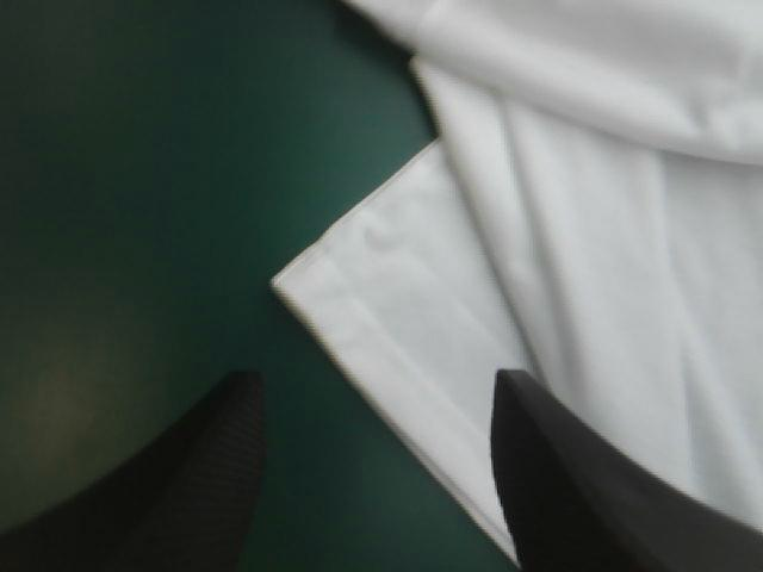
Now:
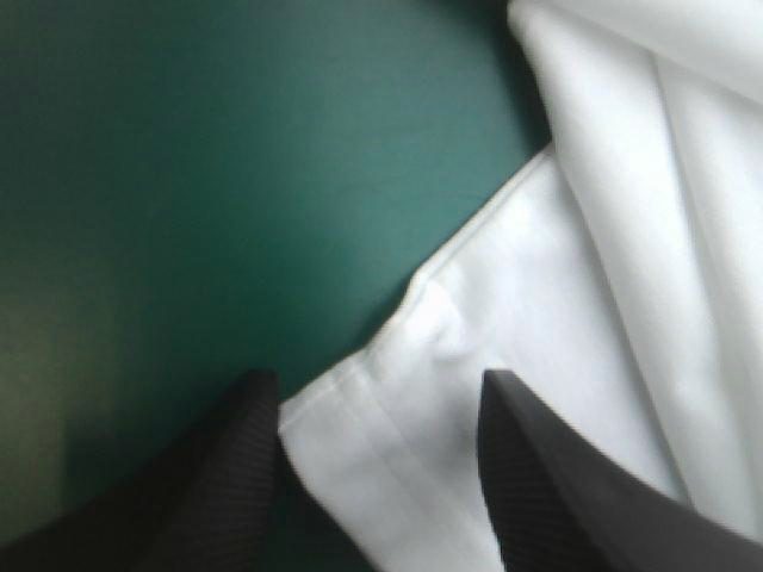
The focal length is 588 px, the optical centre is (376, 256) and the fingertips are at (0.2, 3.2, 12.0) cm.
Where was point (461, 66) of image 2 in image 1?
[385, 93]
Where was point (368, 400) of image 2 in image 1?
[328, 264]
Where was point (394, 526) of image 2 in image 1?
[344, 334]
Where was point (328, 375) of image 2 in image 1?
[301, 255]
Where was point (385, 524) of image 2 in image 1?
[338, 332]
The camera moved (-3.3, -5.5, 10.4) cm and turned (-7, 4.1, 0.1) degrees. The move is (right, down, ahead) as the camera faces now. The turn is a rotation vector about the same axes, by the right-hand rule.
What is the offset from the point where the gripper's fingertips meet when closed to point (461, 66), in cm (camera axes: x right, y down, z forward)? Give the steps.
Same point in image 1: (385, 93)
Lens distortion: small
Corrected for the turn = (385, 93) rotated by (7, -4.1, -0.1) degrees = (342, 12)
Shift in x = 342 - 461 = -119 px
Pixels from centre = 342 - 376 = -34 px
Depth = (focal length * move right - pixels from centre * move ahead) / shift = (588 * (-3.3) - (-34) * 10.4) / (-119) = (-1940.4 - (-353.6)) / (-119) = -1586.8 / (-119) = 13.3 cm
Right of the camera = (x - centre x) * depth / focal length = (461 - 376) * 13.3 / 588 = 1.9 cm
Down from the camera = (y - centre y) * depth / focal length = (66 - 256) * 13.3 / 588 = -4.3 cm
Offset = (right, down, depth) - fingertips = (1.9, -4.3, 13.3) - (0.2, 3.2, 12.0) = (1.7, -7.5, 1.3) cm
Between the fingers? no
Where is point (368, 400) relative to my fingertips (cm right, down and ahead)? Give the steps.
Same point in image 1: (328, 264)
Lens distortion: small
Corrected for the turn = (328, 264) rotated by (7, -4.1, -0.1) degrees = (285, 192)
Shift in y = 192 - 400 = -208 px
Pixels from centre = 192 - 256 = -64 px
Depth = (focal length * move down - pixels from centre * move ahead) / shift = (588 * (-5.5) - (-64) * 10.4) / (-208) = (-3234 - (-665.6)) / (-208) = -2568.4 / (-208) = 12.3 cm
Right of the camera = (x - centre x) * depth / focal length = (368 - 376) * 12.3 / 588 = -0.2 cm
Down from the camera = (y - centre y) * depth / focal length = (400 - 256) * 12.3 / 588 = 3.0 cm
Offset = (right, down, depth) - fingertips = (-0.2, 3.0, 12.3) - (0.2, 3.2, 12.0) = (-0.4, -0.2, 0.3) cm
Between the fingers? yes
